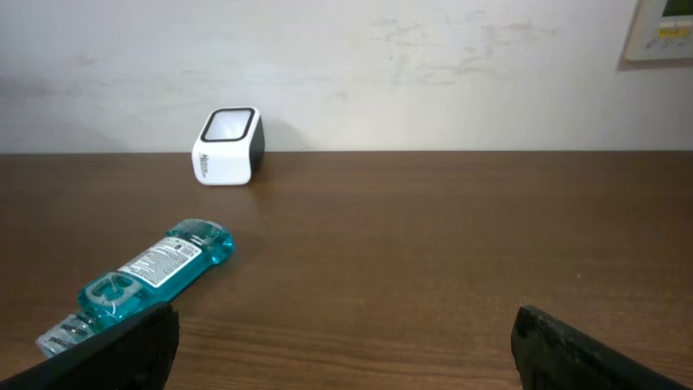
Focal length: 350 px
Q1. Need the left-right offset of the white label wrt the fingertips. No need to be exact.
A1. 17 centimeters to the left

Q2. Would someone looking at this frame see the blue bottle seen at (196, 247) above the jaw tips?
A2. yes

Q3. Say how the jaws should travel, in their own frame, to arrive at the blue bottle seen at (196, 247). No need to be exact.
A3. 15 centimeters to the left; 13 centimeters down; 23 centimeters forward

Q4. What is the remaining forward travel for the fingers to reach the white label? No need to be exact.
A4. ~21 centimeters

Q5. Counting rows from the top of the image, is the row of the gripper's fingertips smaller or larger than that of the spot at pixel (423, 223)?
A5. larger

